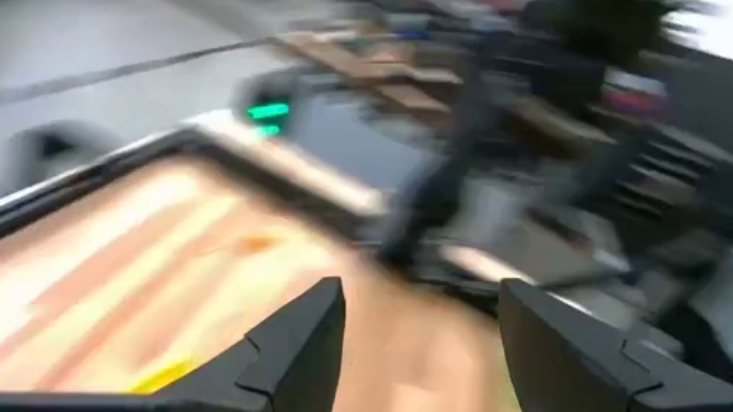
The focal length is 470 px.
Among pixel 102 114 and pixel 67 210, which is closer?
pixel 67 210

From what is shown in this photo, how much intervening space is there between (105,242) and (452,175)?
0.406 metres

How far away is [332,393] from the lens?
0.092 metres

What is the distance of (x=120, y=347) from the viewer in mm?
399

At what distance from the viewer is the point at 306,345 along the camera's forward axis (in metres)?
0.071

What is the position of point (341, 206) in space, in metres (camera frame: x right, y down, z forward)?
(-0.038, 0.000, 0.747)

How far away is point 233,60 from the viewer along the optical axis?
3771mm

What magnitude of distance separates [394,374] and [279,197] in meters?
0.315

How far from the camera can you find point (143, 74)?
2.863 m

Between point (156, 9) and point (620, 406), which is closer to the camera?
point (620, 406)

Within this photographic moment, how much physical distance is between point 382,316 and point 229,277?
190 mm

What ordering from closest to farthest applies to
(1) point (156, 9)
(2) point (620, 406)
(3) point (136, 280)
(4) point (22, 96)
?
1. (2) point (620, 406)
2. (3) point (136, 280)
3. (4) point (22, 96)
4. (1) point (156, 9)

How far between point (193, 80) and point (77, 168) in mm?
2813

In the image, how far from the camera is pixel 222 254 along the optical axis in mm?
553

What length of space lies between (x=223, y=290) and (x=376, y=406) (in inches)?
7.87

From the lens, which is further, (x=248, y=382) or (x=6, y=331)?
(x=6, y=331)

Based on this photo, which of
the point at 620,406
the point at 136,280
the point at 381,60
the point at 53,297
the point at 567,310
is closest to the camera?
the point at 620,406

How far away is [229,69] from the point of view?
3.564 metres

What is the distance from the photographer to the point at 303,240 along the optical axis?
64.7 cm

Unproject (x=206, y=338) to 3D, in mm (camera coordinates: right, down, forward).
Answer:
(-150, 125, 445)

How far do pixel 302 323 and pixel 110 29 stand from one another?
12.226 ft

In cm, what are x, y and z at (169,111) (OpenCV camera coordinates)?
(-107.6, -51.8, 264.0)

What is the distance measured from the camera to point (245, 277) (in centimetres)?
53.6
